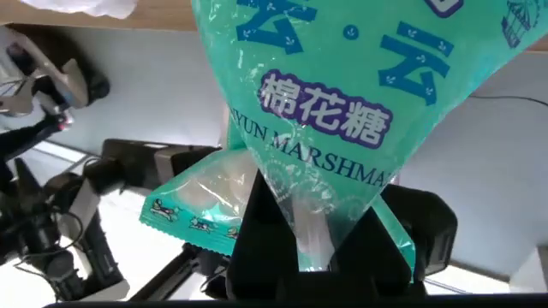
the spot at pixel (158, 15) distance to camera (mm) = 437
the spot at pixel (163, 20) distance to camera (mm) = 438
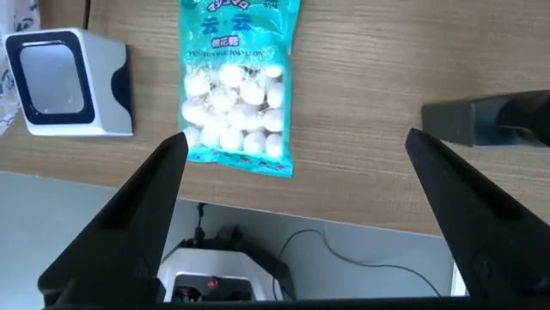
the spot at pixel (364, 239) distance to camera (mm) = 1135
the spot at pixel (542, 203) distance to camera (mm) = 287
